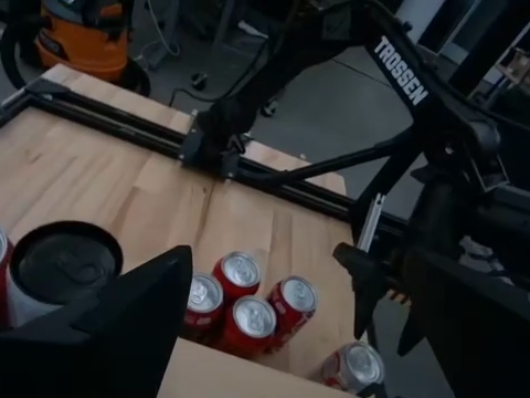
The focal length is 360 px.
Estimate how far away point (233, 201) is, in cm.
73.9
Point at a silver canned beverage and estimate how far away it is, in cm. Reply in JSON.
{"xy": [351, 374], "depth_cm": 42.7}
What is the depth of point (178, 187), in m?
0.704
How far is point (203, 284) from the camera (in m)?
0.425
